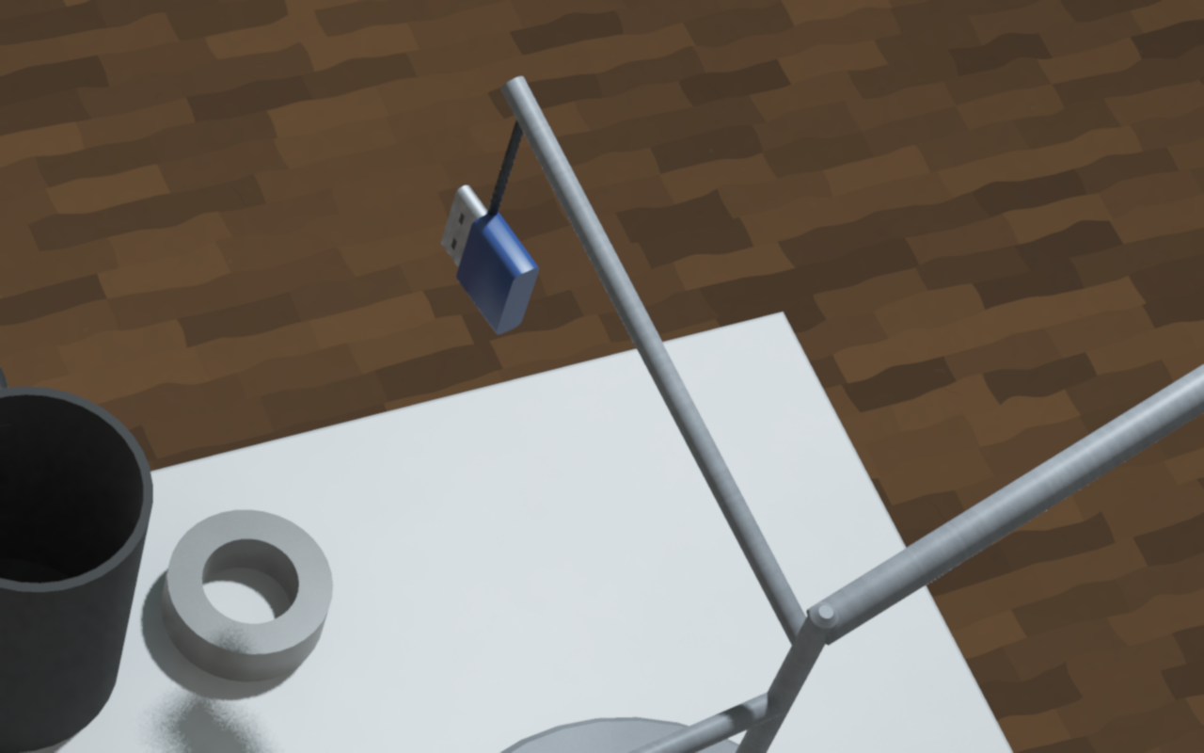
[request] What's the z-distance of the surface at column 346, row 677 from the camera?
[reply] Approx. 115.3 centimetres.
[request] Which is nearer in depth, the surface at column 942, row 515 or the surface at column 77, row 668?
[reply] The surface at column 77, row 668.
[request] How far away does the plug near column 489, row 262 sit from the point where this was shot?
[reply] Approx. 101.8 centimetres.
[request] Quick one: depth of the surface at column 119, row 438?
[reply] Approx. 106.5 centimetres.
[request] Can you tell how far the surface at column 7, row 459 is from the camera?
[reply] Approx. 109.4 centimetres.
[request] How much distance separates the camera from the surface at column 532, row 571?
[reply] Approx. 119.1 centimetres.
